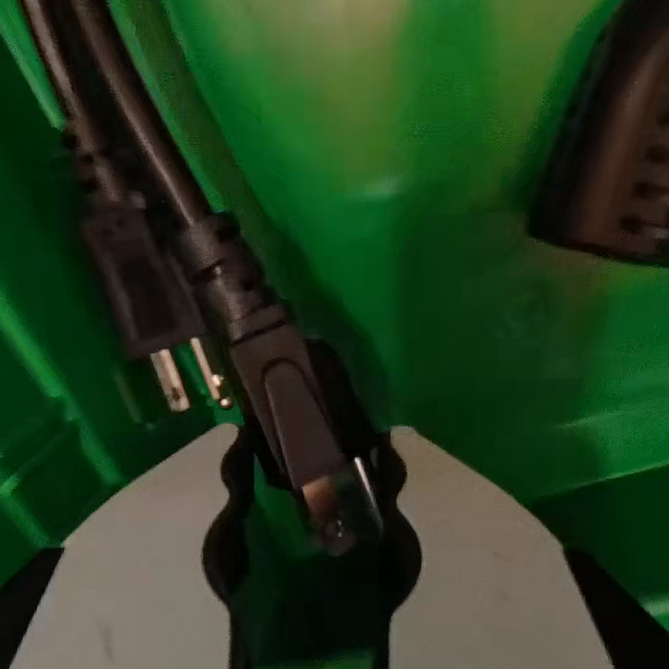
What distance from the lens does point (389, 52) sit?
15.6cm

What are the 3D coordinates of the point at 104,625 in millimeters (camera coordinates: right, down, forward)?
(-29, 36, 73)

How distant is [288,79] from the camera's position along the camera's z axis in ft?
0.528

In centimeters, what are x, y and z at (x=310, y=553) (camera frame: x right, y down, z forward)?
(-0.8, 7.3, 20.2)

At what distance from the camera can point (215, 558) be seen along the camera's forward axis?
0.089 metres

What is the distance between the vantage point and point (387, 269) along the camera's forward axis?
0.560ft

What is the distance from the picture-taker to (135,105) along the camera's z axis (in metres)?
0.134

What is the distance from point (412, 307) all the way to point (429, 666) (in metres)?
0.113

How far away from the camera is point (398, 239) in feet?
0.551

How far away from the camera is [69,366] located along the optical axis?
0.145m

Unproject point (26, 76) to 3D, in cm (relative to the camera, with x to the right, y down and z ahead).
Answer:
(-7.4, -5.8, 17.0)

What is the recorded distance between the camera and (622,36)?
0.130m

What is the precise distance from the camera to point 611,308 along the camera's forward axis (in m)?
0.166
